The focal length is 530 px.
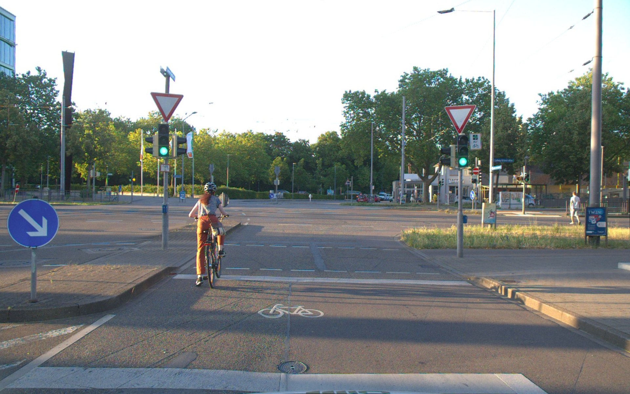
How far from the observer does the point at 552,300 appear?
7732mm

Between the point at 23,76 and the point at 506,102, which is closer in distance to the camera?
the point at 506,102

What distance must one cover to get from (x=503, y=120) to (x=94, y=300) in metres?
58.2

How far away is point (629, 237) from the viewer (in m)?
19.8

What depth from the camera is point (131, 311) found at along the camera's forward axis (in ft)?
23.1

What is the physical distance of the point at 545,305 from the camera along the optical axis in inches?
300

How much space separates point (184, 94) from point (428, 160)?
61419 millimetres

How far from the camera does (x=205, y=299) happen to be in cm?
786

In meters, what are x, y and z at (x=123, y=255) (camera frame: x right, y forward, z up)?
(-4.74, 12.77, -1.42)

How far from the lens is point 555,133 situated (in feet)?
206

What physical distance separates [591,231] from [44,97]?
71445 mm

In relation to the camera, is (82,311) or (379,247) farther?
(379,247)

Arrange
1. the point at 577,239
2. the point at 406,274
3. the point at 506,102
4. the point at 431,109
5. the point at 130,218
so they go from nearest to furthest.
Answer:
the point at 406,274
the point at 577,239
the point at 130,218
the point at 506,102
the point at 431,109

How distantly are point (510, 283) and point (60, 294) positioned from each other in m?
7.12

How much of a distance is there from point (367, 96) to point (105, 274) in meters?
62.2

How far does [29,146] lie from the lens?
61204 mm

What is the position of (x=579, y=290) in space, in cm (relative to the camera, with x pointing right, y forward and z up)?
(413, 844, -147)

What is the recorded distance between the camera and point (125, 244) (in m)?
15.5

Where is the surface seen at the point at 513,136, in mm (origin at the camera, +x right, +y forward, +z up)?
(21483, 58891, 6049)

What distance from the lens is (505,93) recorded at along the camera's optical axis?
60.3m

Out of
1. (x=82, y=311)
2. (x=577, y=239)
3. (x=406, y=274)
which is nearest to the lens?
(x=82, y=311)

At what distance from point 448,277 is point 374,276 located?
5.10 ft

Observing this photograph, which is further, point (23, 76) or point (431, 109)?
point (23, 76)
